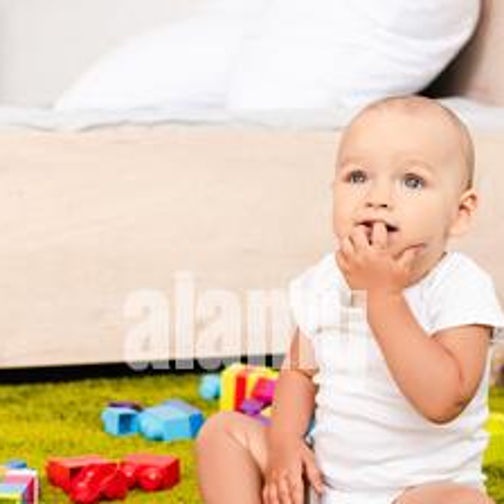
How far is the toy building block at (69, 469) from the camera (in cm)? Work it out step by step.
Edge pixels: (51, 485), (98, 455)
Real size ≈ 5.3 cm
Size in the image = √((98 - 51)² + (485 - 455)²) = 56 px
Focal length ≈ 1460 px
Depth = focal length · real size / size in the image = 1460 · 5.3 / 56 = 138.2 cm
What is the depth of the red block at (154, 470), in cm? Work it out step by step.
Edge pixels: (119, 466), (180, 466)
Real size ≈ 5.9 cm
Size in the image = 180 - 119 = 61 px
Depth = focal length · real size / size in the image = 1460 · 5.9 / 61 = 141.2 cm
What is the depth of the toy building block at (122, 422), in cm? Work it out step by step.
Edge pixels: (100, 420), (138, 420)
Real size ≈ 4.3 cm
Size in the image = 138 - 100 = 38 px
Depth = focal length · real size / size in the image = 1460 · 4.3 / 38 = 165.2 cm
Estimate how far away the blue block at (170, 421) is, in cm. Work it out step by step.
Edge pixels: (137, 421), (202, 421)
Real size ≈ 7.1 cm
Size in the image = 202 - 137 = 65 px
Depth = focal length · real size / size in the image = 1460 · 7.1 / 65 = 159.5 cm
